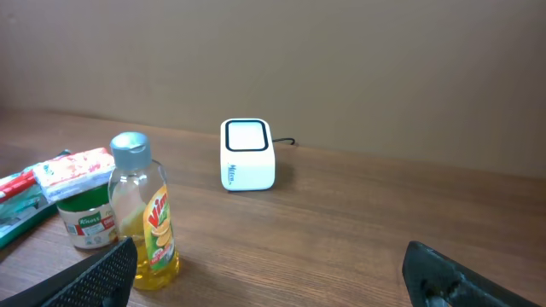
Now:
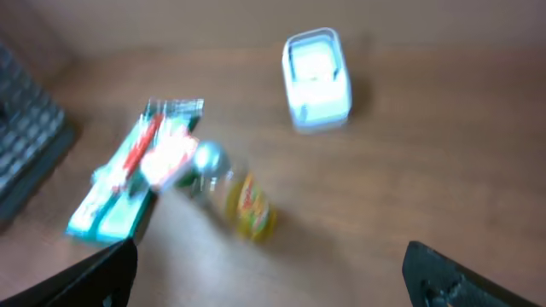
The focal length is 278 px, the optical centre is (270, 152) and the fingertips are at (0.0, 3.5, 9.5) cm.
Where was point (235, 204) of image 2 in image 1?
[141, 212]
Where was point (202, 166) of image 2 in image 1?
[121, 146]
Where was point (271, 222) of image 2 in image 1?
[173, 266]
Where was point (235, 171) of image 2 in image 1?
[150, 174]
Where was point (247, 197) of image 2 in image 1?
[155, 212]
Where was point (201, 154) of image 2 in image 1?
[124, 136]
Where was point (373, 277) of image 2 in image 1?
out of view
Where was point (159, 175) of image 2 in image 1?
[55, 177]
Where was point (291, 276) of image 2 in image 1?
out of view
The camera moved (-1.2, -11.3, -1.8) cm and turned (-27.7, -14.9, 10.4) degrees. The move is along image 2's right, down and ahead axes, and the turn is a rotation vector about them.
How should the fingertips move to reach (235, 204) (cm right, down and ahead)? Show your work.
In image 1: (141, 212)
Lens distortion: small
Without the rotation = (141, 212) rotated by (27.7, 14.9, -10.4) degrees = (222, 90)
Parallax in y = 90 − 204 = -114 px
Pixels from centre = 90 − 152 = -62 px
Depth = (focal length × move down − pixels from centre × move ahead) / parallax = (278 × (-11.3) − (-62) × (-1.8)) / (-114) = (-3141.4 − 111.6) / (-114) = -3253 / (-114) = 28.5 cm
Right of the camera = (x − centre x) × depth / focal length = (235 − 270) × 28.5 / 278 = -3.6 cm
Down from the camera = (y − centre y) × depth / focal length = (204 − 152) × 28.5 / 278 = 5.3 cm
Offset = (right, down, depth) − fingertips = (-3.6, 5.3, 28.5) − (0.0, 3.5, 9.5) = (-3.6, 1.8, 19.0) cm
Between the fingers? no
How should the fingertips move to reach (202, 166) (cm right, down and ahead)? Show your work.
In image 1: (121, 146)
Lens distortion: small
Without the rotation = (121, 146) rotated by (27.7, 14.9, -10.4) degrees = (183, 30)
Parallax in y = 30 − 166 = -136 px
Pixels from centre = 30 − 152 = -122 px
Depth = (focal length × move down − pixels from centre × move ahead) / parallax = (278 × (-11.3) − (-122) × (-1.8)) / (-136) = (-3141.4 − 219.6) / (-136) = -3361 / (-136) = 24.7 cm
Right of the camera = (x − centre x) × depth / focal length = (202 − 270) × 24.7 / 278 = -6.0 cm
Down from the camera = (y − centre y) × depth / focal length = (166 − 152) × 24.7 / 278 = 1.2 cm
Offset = (right, down, depth) − fingertips = (-6.0, 1.2, 24.7) − (0.0, 3.5, 9.5) = (-6.0, -2.3, 15.2) cm
Between the fingers? no
